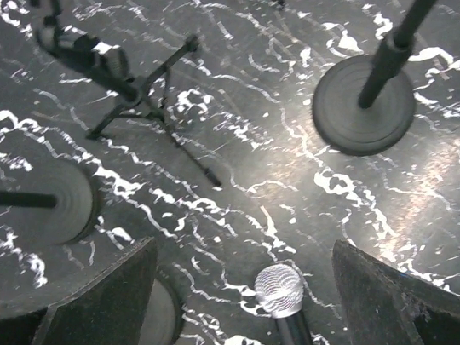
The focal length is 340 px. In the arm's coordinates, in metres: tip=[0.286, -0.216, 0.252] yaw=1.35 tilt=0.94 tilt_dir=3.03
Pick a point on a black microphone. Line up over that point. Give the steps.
Black microphone: at (278, 284)
Where the gripper would land: (275, 236)
Offset right in the picture ≈ 0.005 m
Offset up in the picture ≈ -0.048 m
Picture right, in the arm's axes = (cos(yaw), sin(yaw)) = (cos(1.35), sin(1.35)) = (0.219, 0.976)
Picture up, in the arm's axes = (-sin(yaw), cos(yaw)) = (-0.976, 0.219)
Move = offset right × picture right + offset up × picture up = 0.005 × (0.219, 0.976) + (-0.048) × (-0.976, 0.219) = (0.048, -0.006) m
Goal = tip + move = (0.286, -0.216) + (0.048, -0.006) = (0.334, -0.222) m
Distance to move = √(0.048² + (-0.006)²) = 0.048 m
Already lined up (within 0.02 m)? 0.048 ≥ 0.02, so no
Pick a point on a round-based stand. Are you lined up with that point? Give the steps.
Round-based stand: at (359, 132)
Where the gripper would land: (275, 236)
Offset right in the picture ≈ 0.093 m
Offset up in the picture ≈ 0.115 m
Picture right, in the arm's axes = (cos(yaw), sin(yaw)) = (cos(1.35), sin(1.35)) = (0.219, 0.976)
Picture up, in the arm's axes = (-sin(yaw), cos(yaw)) = (-0.976, 0.219)
Move = offset right × picture right + offset up × picture up = 0.093 × (0.219, 0.976) + 0.115 × (-0.976, 0.219) = (-0.092, 0.116) m
Goal = tip + move = (0.286, -0.216) + (-0.092, 0.116) = (0.194, -0.100) m
Distance to move = √((-0.092)² + 0.116²) = 0.148 m
Lined up (within 0.02 m)? 0.148 ≥ 0.02, so no
